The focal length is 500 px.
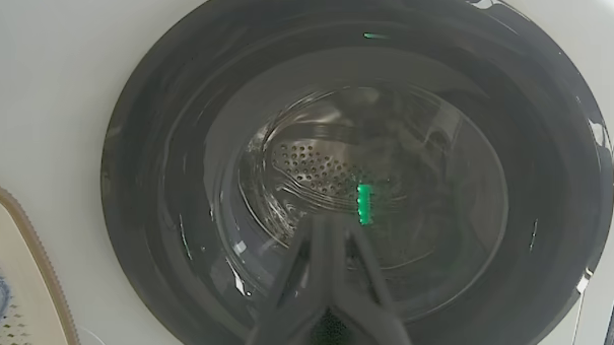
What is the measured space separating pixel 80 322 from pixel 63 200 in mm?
177

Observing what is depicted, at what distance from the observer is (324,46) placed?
1.360 feet

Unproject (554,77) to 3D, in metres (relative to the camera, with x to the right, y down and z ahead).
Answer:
(0.197, -0.075, 0.385)

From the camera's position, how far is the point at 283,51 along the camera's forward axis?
16.37 inches

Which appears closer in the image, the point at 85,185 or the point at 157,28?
the point at 157,28

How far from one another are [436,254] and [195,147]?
280 millimetres

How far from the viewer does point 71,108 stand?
0.481m

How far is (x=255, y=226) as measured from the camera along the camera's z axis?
568 millimetres

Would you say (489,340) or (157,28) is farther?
(489,340)

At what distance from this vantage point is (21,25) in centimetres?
44.8

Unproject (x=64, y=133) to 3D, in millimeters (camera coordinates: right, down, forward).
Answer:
(-231, -37, 495)

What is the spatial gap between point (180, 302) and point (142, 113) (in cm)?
21.3

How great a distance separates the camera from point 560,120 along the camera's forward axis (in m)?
0.404

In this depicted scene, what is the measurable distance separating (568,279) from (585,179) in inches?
4.38

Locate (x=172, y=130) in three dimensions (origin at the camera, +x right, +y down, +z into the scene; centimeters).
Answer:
(-11.8, -3.7, 45.3)

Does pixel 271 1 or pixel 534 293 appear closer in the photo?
pixel 271 1

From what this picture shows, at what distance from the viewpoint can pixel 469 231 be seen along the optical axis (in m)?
0.516

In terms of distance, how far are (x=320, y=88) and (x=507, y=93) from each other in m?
0.164

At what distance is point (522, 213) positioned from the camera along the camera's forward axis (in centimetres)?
47.2

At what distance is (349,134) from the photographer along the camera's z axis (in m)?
0.505

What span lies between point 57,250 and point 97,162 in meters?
0.131
